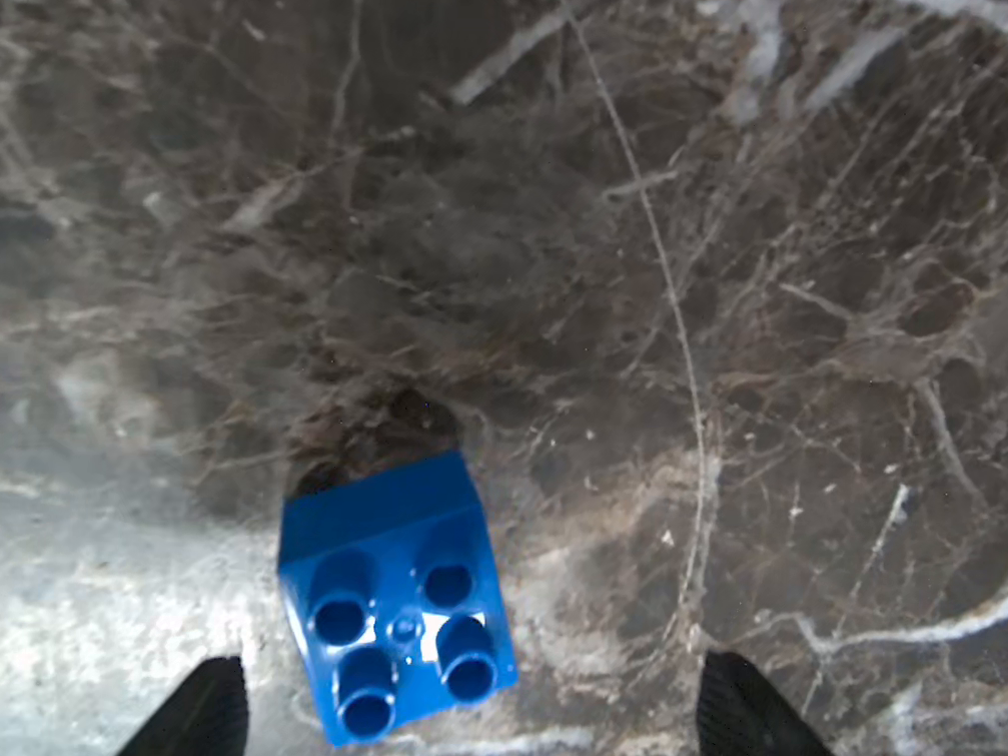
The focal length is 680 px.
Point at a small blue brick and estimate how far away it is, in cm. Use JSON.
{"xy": [386, 565], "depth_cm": 10.1}
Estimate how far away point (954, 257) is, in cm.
13.3
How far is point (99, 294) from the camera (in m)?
0.103
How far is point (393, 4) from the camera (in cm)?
10.2
